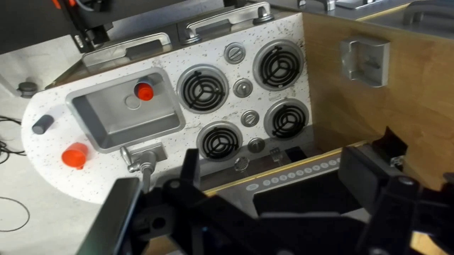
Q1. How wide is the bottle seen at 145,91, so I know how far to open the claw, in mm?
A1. approximately 45 millimeters

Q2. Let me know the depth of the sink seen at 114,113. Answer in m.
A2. approximately 0.719 meters

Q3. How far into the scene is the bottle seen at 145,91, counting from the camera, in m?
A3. approximately 0.608 meters

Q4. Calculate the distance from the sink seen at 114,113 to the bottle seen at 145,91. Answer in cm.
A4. approximately 17.0 centimeters

